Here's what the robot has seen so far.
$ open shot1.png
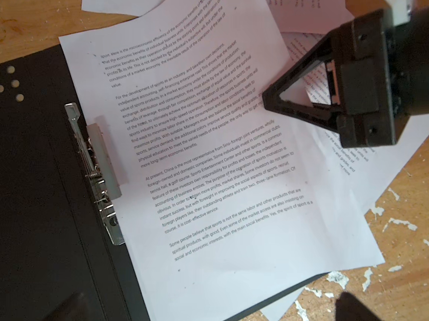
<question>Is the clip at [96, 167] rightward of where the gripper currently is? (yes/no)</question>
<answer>no</answer>
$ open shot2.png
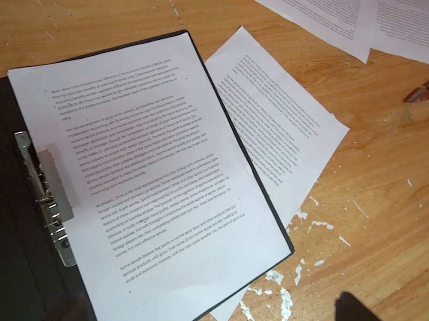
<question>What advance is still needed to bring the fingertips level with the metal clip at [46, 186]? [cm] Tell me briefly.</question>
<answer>It's 16.1 cm.</answer>
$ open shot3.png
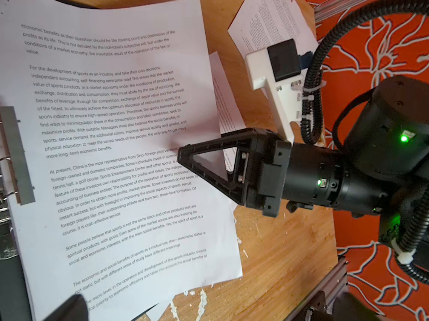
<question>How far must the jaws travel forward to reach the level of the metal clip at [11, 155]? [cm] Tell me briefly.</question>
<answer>Looks like 11.1 cm.</answer>
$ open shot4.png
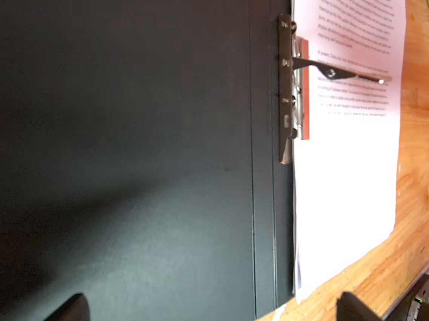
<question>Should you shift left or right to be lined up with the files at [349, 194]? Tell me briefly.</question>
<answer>I'm going with right.</answer>
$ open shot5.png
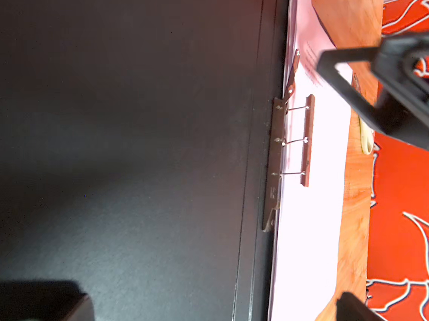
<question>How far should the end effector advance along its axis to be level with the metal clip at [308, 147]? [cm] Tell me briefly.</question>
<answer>Something like 16.2 cm.</answer>
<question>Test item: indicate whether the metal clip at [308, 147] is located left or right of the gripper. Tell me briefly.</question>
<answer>My answer: right.</answer>
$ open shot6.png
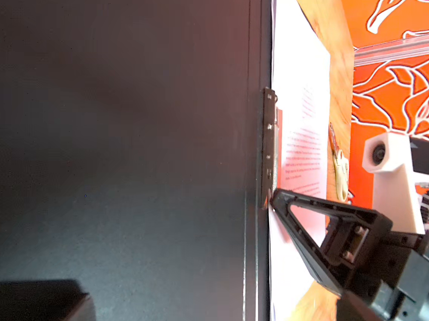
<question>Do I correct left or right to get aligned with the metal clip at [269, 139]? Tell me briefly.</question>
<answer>Going by the photo, right.</answer>
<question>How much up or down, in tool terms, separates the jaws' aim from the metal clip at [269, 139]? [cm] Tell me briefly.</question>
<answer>I'd say 0.5 cm up.</answer>
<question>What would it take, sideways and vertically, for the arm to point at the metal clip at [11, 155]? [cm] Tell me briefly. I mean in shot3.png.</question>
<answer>Slide 14.5 cm to the left and 0.7 cm up.</answer>
